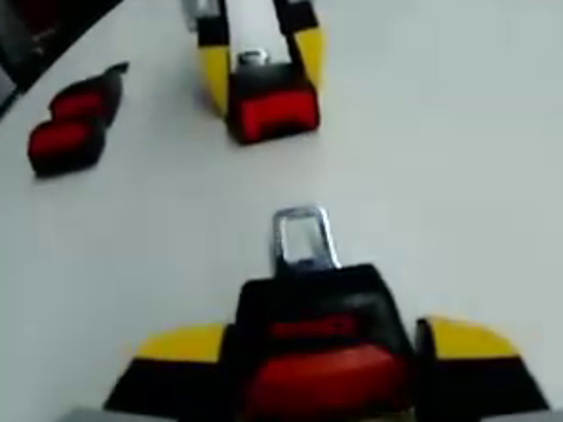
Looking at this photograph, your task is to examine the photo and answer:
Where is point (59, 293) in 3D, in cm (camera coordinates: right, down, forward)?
(-10.1, 4.1, 16.2)

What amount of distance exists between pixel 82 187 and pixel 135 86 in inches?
6.03

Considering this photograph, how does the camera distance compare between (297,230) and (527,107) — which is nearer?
(297,230)

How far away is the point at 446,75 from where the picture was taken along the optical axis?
0.922 feet

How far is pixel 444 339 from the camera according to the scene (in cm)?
9.5

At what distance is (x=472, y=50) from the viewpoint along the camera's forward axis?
1.042 feet

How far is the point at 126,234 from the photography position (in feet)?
0.620

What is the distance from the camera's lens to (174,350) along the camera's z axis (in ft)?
0.313

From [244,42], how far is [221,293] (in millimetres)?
320

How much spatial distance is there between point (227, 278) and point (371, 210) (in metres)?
0.072

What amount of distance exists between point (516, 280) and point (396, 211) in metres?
0.063

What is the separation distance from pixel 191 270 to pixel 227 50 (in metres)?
0.151

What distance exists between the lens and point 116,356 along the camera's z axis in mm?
137

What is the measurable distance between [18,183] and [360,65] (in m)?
0.284

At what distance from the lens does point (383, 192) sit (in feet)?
0.619

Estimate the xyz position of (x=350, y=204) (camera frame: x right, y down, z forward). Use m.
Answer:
(0.032, -0.003, 0.186)

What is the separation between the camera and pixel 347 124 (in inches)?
9.48

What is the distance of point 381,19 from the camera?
1.365ft

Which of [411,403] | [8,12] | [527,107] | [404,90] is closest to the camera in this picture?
[411,403]

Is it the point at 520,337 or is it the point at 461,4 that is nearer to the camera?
the point at 520,337

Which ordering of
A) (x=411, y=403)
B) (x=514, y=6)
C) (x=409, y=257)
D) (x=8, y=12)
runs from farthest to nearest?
1. (x=8, y=12)
2. (x=514, y=6)
3. (x=409, y=257)
4. (x=411, y=403)

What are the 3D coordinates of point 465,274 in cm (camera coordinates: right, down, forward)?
(7.1, 2.7, 14.5)

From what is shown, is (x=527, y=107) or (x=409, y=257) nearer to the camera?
(x=409, y=257)
